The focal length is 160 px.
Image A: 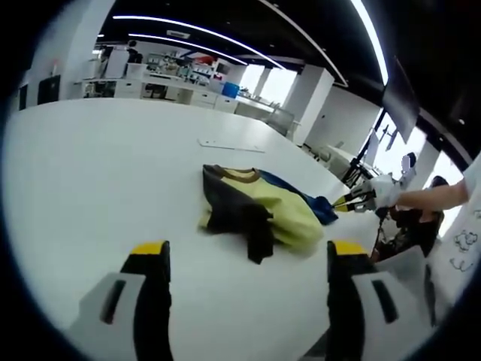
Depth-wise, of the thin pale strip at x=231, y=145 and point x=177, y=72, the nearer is the thin pale strip at x=231, y=145.
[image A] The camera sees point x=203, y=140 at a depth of 0.54 metres.
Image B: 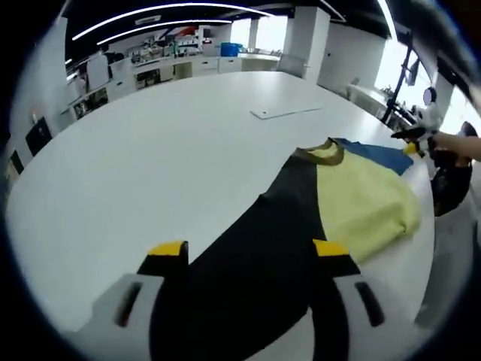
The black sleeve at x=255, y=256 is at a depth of 0.16 metres.
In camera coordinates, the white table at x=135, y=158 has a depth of 0.25 metres.
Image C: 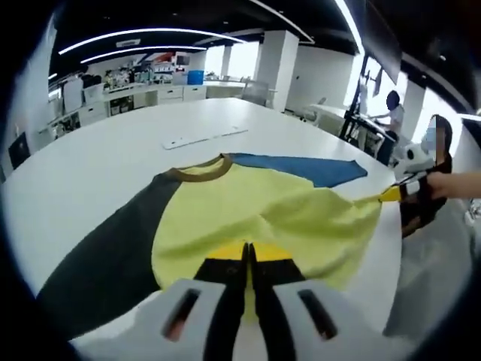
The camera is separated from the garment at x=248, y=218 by 0.22 metres.
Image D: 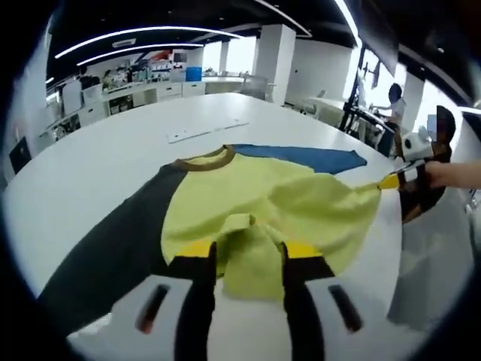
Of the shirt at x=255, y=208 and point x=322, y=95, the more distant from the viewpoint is point x=322, y=95.
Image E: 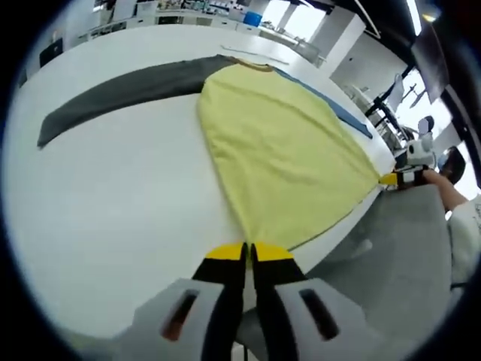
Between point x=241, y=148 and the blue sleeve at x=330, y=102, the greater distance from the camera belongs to the blue sleeve at x=330, y=102.
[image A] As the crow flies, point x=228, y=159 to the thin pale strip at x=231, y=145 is 0.13 metres.
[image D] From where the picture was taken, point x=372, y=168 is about 0.42 metres away.
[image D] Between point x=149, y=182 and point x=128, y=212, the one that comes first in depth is point x=128, y=212.
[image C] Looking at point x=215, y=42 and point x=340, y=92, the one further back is point x=215, y=42.
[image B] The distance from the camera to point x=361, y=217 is 0.20 metres.
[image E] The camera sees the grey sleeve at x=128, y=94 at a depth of 0.16 metres.
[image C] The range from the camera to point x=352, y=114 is 0.75 metres.
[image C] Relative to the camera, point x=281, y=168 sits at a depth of 0.36 metres.
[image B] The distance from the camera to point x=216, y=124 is 0.35 metres.
